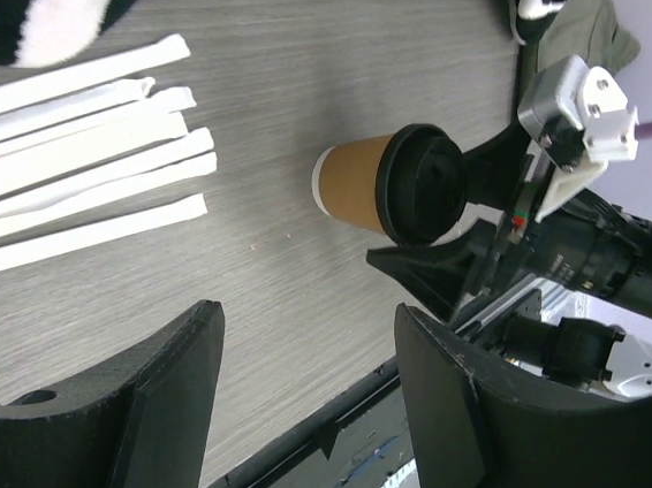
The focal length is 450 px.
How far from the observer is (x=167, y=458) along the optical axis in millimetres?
92

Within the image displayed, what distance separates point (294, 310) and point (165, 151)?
0.552 ft

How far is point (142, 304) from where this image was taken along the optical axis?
0.295 metres

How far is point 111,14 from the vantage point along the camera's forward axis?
24.2 centimetres

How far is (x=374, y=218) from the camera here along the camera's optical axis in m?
0.317

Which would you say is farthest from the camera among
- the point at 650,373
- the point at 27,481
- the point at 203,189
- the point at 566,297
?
the point at 566,297

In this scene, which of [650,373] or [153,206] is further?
[650,373]

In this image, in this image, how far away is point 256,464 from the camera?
39.7 centimetres

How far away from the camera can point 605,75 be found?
0.763ft

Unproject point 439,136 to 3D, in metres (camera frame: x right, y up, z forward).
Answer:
(0.079, 0.075, 0.318)

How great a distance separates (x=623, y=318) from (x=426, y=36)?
0.677 metres

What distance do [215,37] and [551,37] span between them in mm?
444

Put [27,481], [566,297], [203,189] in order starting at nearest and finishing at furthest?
[27,481]
[203,189]
[566,297]

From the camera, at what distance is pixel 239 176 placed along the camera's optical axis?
329mm

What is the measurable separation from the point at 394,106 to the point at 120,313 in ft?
0.978

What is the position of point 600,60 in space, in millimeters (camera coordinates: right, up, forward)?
(390, 261, 648)

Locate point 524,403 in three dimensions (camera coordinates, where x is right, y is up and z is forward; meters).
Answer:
(0.029, -0.023, 0.065)

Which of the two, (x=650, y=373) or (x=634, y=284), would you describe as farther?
(x=650, y=373)

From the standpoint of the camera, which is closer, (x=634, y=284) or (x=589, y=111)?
(x=589, y=111)

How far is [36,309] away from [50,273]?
22 mm

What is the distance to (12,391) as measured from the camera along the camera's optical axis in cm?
25.1

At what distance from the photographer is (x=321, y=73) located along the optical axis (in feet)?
1.200
